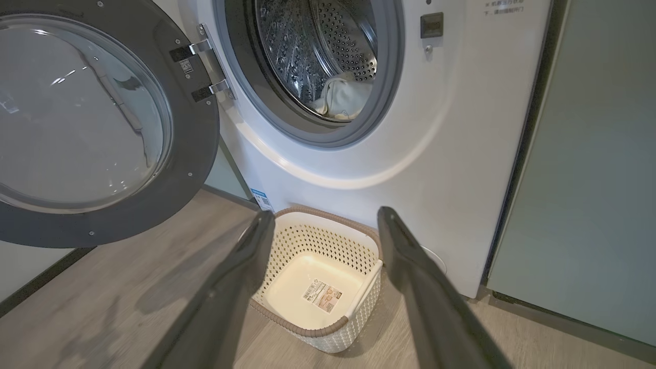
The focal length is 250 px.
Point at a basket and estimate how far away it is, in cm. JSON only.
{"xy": [315, 296], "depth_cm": 56.0}
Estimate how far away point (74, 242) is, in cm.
43.2
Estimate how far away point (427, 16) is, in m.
0.242
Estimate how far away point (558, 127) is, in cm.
22.4
